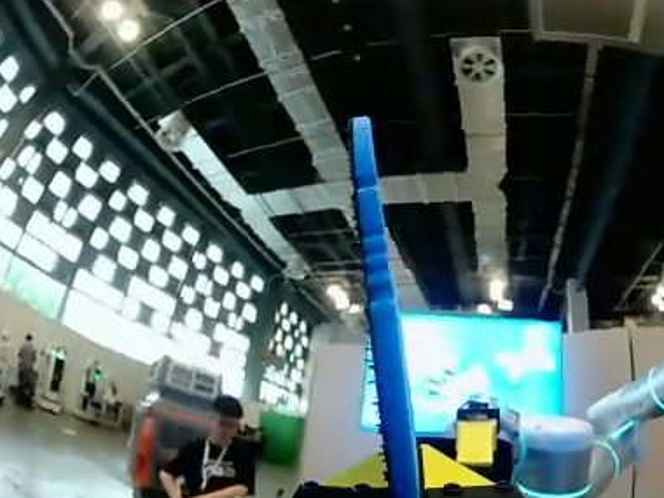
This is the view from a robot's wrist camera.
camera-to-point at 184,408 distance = 2.80 m
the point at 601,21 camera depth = 3.28 m
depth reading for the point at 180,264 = 7.89 m
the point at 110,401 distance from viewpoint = 5.91 m
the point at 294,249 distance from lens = 9.14 m
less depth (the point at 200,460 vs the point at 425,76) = The point at 200,460
